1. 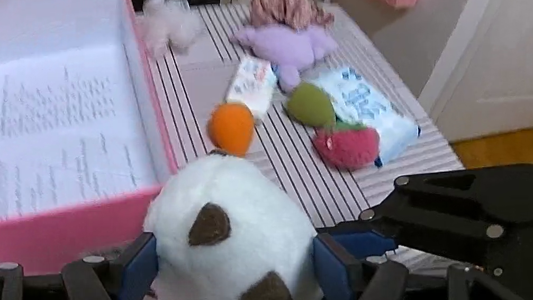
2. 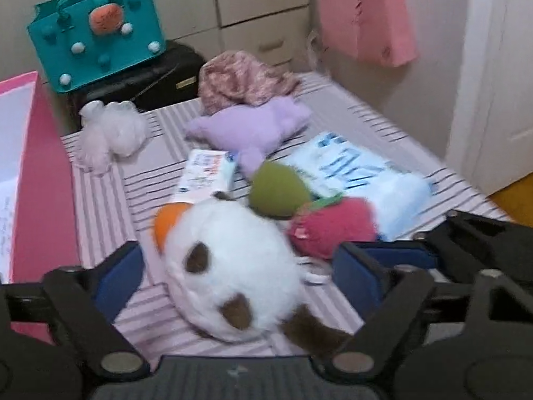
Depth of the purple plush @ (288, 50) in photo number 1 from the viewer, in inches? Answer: It's about 16.6in away.
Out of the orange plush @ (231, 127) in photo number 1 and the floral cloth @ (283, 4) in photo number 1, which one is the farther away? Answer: The floral cloth is deeper.
